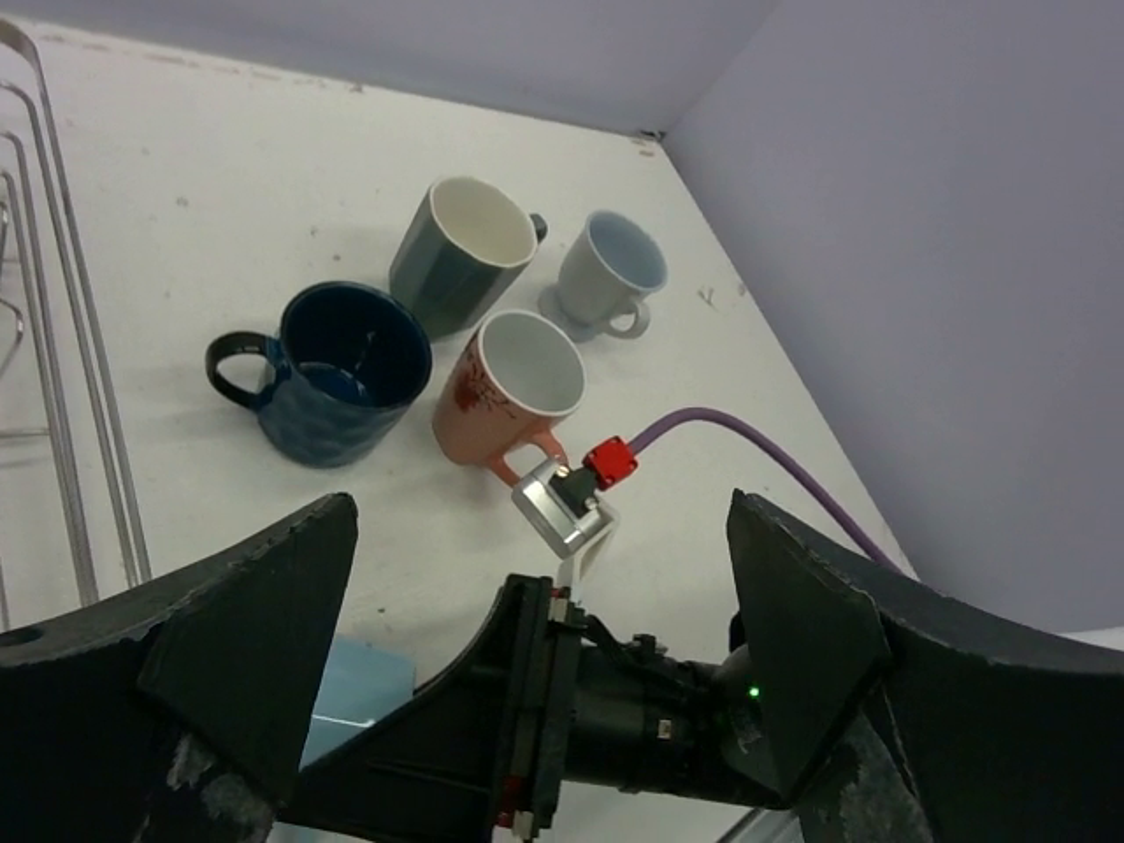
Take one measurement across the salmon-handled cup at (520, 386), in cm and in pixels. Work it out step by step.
Physical size ≈ 11.1 cm
Opposite edges: (488, 468), (547, 319)
Size in pixels = √((547 - 488)² + (468 - 319)²) = 160 px
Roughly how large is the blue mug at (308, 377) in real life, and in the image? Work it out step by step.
Physical size ≈ 10.9 cm
Opposite edges: (262, 426), (388, 296)
Size in pixels = √((388 - 262)² + (426 - 296)²) = 181 px
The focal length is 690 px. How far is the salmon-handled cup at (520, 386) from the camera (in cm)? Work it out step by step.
Depth = focal length × physical size / size in pixels = 690 × 11.1 / 160 = 47.9 cm
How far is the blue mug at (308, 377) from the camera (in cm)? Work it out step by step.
Depth = focal length × physical size / size in pixels = 690 × 10.9 / 181 = 41.6 cm
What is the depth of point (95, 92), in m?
0.476
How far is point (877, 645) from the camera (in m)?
0.070
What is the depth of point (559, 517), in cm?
30.7
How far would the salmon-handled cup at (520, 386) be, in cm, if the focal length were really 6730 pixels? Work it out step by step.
Depth = focal length × physical size / size in pixels = 6730 × 11.1 / 160 = 466.9 cm
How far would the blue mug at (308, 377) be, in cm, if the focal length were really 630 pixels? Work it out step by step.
Depth = focal length × physical size / size in pixels = 630 × 10.9 / 181 = 37.9 cm
